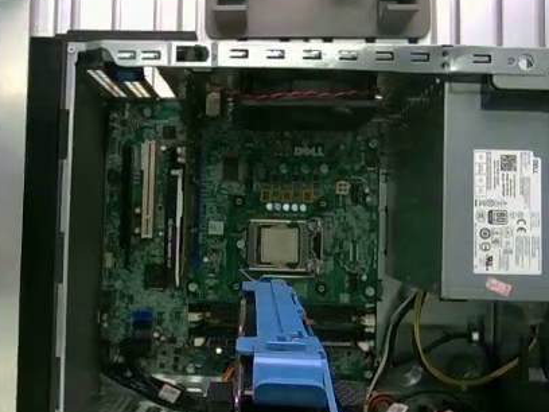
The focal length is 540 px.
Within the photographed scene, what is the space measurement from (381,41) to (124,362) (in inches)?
14.78

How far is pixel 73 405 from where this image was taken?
35.1cm

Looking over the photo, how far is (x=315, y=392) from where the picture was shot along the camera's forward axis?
5.00 inches

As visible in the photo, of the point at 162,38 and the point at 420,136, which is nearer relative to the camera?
the point at 162,38

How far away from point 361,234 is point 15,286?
0.326 metres

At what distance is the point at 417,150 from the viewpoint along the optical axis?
401mm

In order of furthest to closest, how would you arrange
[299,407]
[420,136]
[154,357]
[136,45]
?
[154,357], [420,136], [136,45], [299,407]

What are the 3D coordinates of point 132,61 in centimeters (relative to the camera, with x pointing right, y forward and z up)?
(-8.8, 32.3, 8.9)

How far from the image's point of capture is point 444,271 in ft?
1.117

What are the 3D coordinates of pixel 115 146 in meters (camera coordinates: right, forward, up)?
(-0.147, 0.482, 0.055)

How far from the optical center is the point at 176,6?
502mm

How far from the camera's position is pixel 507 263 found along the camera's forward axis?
0.341 m

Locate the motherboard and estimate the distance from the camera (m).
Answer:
[263,222], 0.479 m

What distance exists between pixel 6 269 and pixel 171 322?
16.8 cm

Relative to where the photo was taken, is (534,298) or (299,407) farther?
(534,298)

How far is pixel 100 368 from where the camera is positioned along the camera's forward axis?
45.4 cm

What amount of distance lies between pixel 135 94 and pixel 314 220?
0.193m

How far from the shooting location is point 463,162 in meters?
0.344
